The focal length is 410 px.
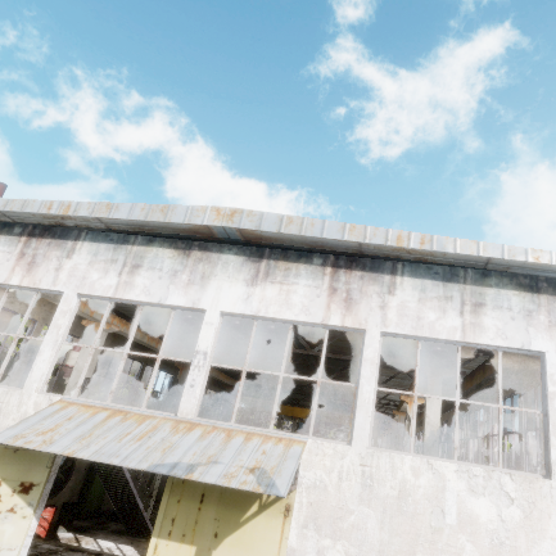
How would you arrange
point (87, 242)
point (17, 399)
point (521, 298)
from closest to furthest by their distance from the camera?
1. point (521, 298)
2. point (17, 399)
3. point (87, 242)

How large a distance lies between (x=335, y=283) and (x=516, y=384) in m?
8.00

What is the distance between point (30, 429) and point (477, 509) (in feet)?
30.5

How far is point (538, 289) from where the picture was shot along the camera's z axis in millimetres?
9207

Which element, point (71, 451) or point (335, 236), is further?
point (335, 236)

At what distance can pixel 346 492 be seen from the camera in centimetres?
853

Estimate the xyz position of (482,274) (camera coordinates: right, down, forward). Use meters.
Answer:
(5.10, -0.09, 9.65)

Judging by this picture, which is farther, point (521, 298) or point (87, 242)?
point (87, 242)

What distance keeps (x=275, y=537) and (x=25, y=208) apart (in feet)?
35.7

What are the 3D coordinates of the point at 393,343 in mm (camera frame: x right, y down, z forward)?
(5335, 2995, 18210)

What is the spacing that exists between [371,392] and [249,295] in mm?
3880

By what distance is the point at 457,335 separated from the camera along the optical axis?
9220mm

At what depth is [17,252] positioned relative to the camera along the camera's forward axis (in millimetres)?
12831

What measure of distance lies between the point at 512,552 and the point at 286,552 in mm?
4404

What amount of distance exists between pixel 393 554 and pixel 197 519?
13.4ft

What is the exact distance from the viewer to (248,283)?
35.8 feet

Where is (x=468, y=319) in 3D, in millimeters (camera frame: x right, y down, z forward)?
(4559, 989, 9310)

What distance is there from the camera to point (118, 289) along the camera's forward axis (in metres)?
11.6

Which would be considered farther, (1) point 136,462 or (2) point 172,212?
(2) point 172,212

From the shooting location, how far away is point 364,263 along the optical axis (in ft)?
34.2

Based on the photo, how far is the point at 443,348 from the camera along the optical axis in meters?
10.7

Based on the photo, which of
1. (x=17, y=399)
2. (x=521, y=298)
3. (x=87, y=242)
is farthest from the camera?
(x=87, y=242)

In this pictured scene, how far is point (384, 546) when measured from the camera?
8.00 metres
